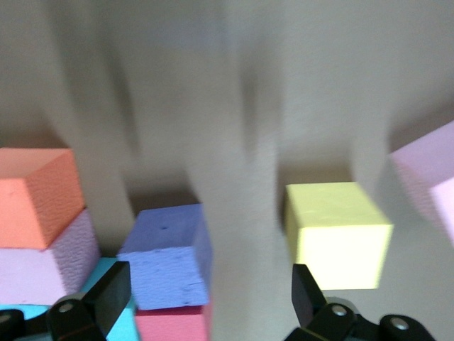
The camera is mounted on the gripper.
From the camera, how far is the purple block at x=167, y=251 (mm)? 202
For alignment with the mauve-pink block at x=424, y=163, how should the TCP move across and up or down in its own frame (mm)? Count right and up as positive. (151, 67)
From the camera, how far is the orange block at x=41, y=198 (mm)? 198
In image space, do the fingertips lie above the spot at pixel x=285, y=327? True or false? True
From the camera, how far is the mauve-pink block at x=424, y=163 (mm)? 196
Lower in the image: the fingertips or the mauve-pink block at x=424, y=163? The fingertips
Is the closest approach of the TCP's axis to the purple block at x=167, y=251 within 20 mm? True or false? False
